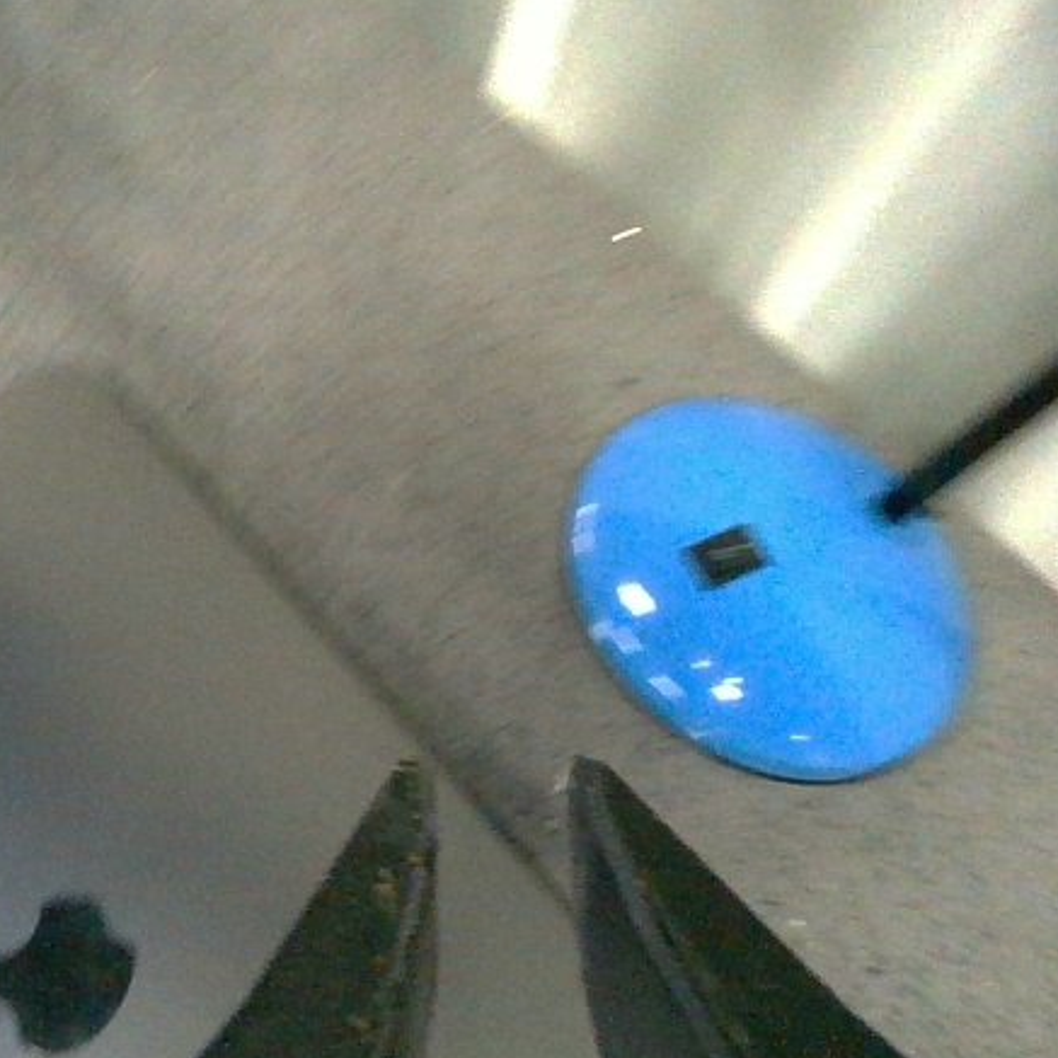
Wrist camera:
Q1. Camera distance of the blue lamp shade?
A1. 284 mm

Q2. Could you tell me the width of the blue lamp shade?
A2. 135 mm

